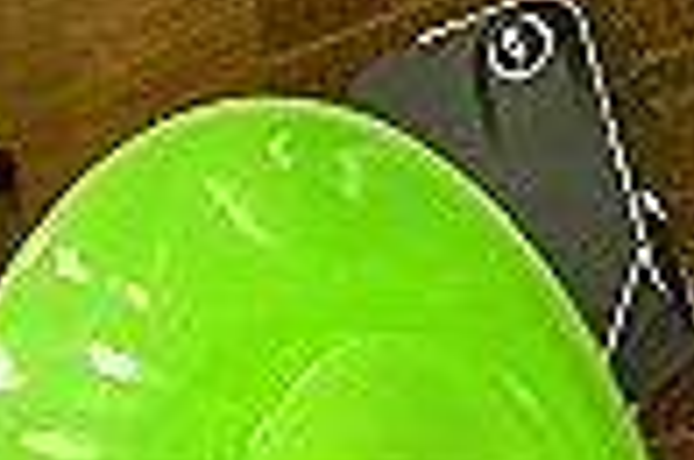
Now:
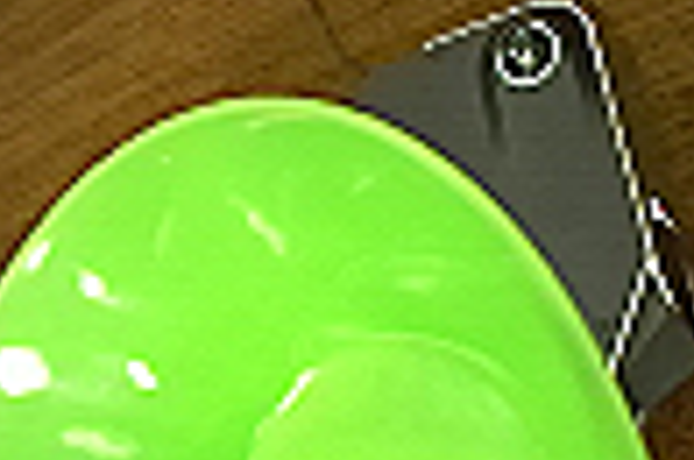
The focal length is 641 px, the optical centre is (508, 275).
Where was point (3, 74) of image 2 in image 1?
out of view
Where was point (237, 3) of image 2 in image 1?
out of view
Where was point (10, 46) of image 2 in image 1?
out of view
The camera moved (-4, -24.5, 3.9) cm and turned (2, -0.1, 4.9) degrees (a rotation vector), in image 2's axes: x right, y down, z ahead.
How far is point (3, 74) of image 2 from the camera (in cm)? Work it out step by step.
Match in image 1: out of view, so can't triangulate
Depth by eye ≈ 122.6 cm
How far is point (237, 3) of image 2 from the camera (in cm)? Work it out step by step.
Match in image 1: out of view, so can't triangulate
Depth by eye ≈ 102.6 cm
